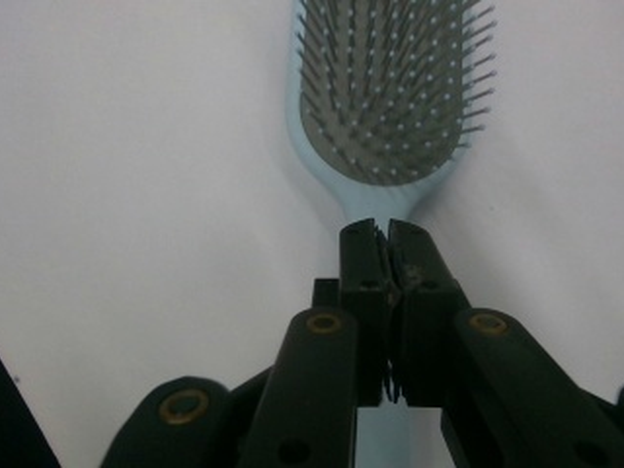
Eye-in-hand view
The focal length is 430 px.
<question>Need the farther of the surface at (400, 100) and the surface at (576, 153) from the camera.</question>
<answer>The surface at (576, 153)</answer>
